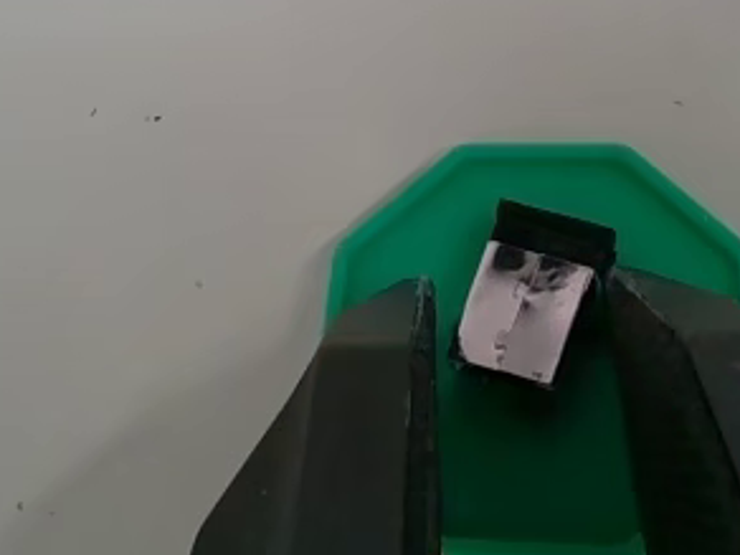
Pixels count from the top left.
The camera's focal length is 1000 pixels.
(1) Could you check if pixel (224,320) is closer to the camera than 6.8cm?
Solution: Nope
(2) Could you check if pixel (528,272) is closer to the camera than 30cm?
Solution: Yep
(3) Could you check if the flat green disc @ (535,482) is closer to the camera than 5cm?
Solution: Nope
